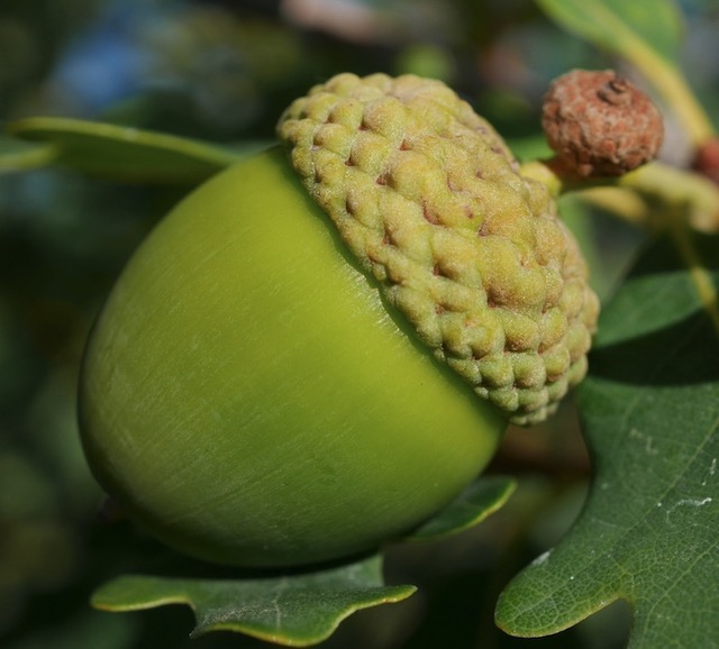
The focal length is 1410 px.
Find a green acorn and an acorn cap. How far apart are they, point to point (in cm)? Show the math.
Green acorn: at (331, 330), depth ≈ 6.9 cm
Acorn cap: at (449, 232), depth ≈ 7.1 cm
Difference across the image ≈ 0.8 cm
Depth difference = 7.1 - 6.9 = 0.2 cm
Straight-line distance = sqrt(difference across the image^2 + depth difference^2) = sqrt(0.8^2 + 0.2^2) = 0.8 cm
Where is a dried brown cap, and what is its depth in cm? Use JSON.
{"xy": [600, 124], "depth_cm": 7.4}
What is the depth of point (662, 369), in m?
0.079
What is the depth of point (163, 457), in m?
0.070
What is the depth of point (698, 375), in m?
0.078
